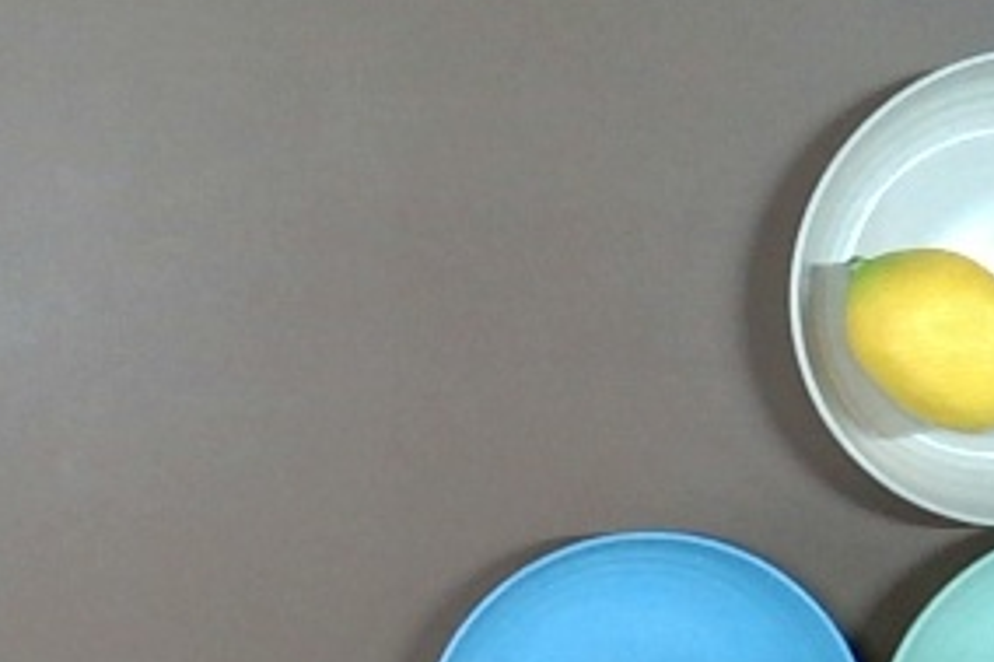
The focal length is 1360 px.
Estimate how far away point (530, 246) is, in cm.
59.4
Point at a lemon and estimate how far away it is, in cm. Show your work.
Position in the image: (943, 334)
Edges: (948, 250), (948, 425)
Size in pixels = 425 - 250 = 175 px
Physical size ≈ 7.1 cm
Distance from the camera = focal length * physical size / size in pixels = 1360 * 7.1 / 175 = 55.2 cm
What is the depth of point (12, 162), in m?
0.60
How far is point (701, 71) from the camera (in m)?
0.58
